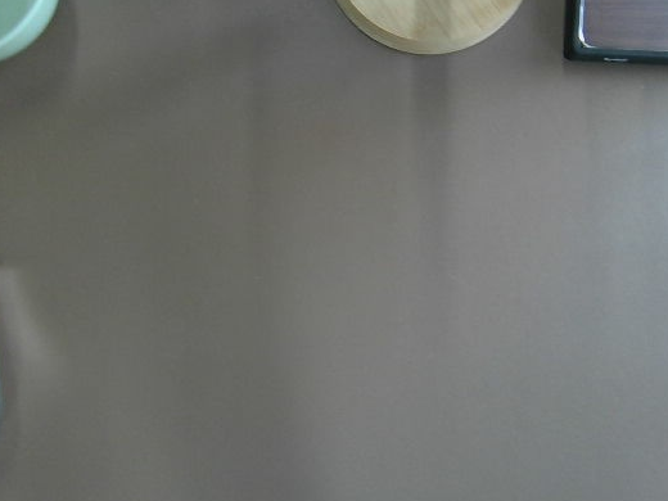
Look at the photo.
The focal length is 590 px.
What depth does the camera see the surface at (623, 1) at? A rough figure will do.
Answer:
407 millimetres
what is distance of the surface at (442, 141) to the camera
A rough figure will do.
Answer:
423 millimetres
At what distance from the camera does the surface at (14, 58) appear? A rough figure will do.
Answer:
420 millimetres
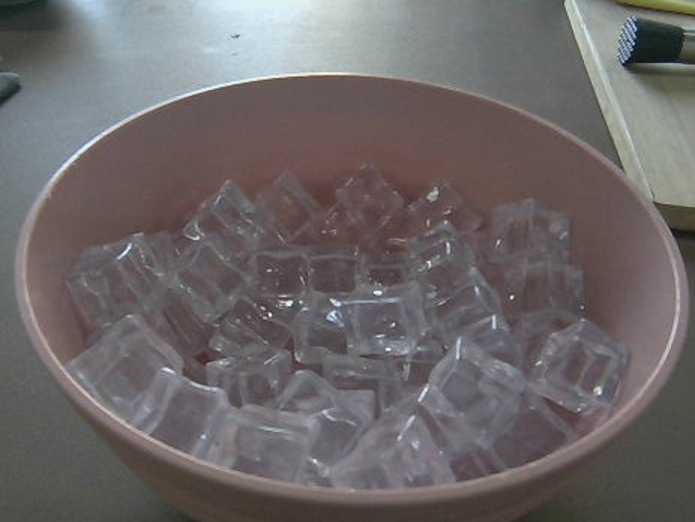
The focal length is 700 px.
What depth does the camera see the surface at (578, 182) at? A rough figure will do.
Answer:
265 millimetres
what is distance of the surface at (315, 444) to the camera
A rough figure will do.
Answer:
195 millimetres
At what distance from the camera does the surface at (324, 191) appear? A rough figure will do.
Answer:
310 millimetres
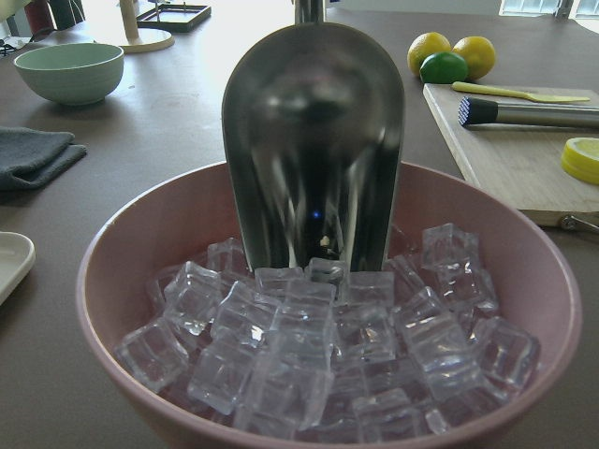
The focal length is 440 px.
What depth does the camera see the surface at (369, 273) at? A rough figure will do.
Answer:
233 millimetres
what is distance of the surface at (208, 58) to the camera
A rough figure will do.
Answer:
774 millimetres
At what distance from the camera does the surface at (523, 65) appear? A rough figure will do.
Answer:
771 millimetres
